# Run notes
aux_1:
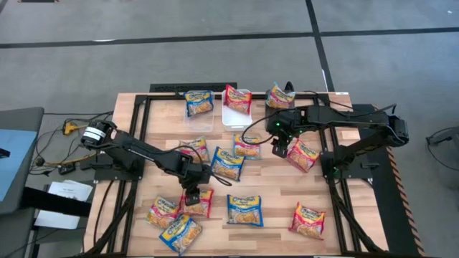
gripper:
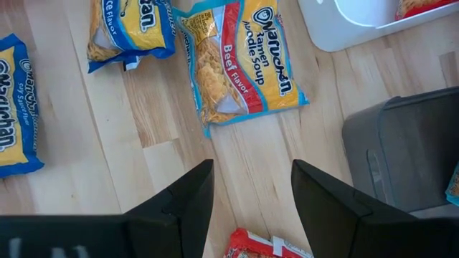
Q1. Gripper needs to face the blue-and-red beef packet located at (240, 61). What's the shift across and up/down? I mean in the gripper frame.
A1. left 0.2 inches / up 1.5 inches

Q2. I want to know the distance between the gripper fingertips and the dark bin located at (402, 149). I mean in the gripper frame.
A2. 9.0 inches

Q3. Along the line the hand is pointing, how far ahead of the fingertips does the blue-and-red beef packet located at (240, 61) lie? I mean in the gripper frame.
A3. 5.5 inches

